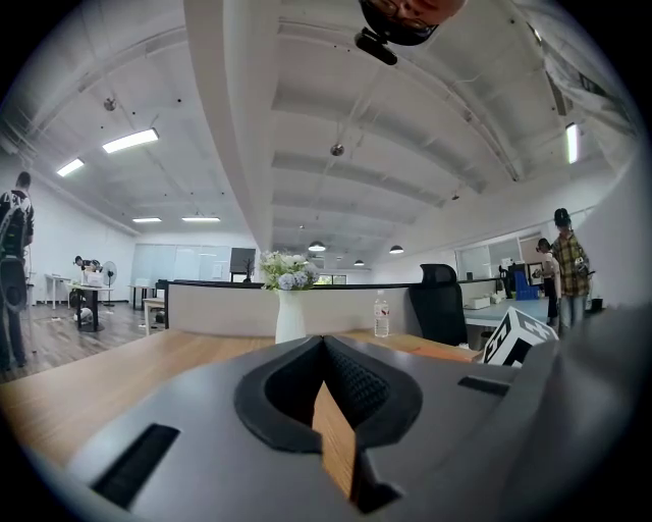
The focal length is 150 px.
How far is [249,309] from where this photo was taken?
68.4 cm

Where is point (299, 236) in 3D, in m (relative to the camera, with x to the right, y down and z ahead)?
(-0.961, -1.071, 6.183)

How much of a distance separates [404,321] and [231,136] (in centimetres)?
188.1

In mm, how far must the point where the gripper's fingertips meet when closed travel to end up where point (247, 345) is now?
608

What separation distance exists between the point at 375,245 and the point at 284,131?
5.537 metres

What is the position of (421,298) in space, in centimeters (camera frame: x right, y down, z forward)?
(64.8, 23.7, 89.7)

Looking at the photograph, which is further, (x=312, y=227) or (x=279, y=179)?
(x=312, y=227)

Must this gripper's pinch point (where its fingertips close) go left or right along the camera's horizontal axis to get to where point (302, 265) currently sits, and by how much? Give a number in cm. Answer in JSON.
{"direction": "left", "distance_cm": 6.7}

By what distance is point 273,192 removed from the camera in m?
3.916

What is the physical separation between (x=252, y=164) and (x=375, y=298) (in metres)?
2.002

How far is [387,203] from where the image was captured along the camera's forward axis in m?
4.447

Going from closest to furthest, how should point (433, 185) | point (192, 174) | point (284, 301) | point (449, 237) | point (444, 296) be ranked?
point (284, 301), point (444, 296), point (192, 174), point (433, 185), point (449, 237)

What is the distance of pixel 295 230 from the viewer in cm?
587.1

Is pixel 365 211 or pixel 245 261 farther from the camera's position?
pixel 365 211

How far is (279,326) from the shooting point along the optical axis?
1.310 feet

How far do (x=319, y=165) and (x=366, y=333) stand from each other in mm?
3554

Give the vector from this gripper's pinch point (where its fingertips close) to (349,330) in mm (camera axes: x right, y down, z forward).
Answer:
(142, 324, 687)

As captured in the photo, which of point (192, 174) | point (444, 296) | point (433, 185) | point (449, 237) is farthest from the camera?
point (449, 237)

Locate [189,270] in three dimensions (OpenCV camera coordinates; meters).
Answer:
(-4.168, 0.267, 3.968)

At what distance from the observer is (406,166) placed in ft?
9.763

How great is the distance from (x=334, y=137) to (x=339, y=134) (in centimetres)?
24.4

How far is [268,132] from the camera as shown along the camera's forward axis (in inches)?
78.75

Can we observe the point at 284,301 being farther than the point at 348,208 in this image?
No

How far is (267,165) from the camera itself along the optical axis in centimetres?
263.6

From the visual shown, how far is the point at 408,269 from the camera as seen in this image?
541.2cm

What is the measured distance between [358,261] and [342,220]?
6.759 ft

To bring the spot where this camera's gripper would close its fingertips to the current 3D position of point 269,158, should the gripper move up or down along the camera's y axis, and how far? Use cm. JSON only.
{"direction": "up", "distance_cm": 215.2}
